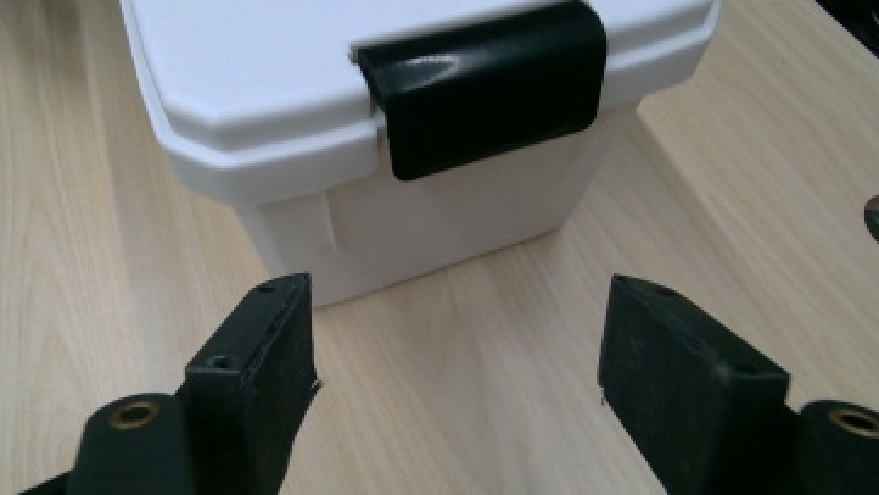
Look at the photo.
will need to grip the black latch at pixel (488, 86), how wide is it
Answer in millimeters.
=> 35 millimeters.
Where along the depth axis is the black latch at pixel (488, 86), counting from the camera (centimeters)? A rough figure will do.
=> 14 centimeters.
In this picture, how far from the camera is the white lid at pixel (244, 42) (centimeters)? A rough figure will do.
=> 14 centimeters.
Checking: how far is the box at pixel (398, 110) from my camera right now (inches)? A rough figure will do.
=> 5 inches.
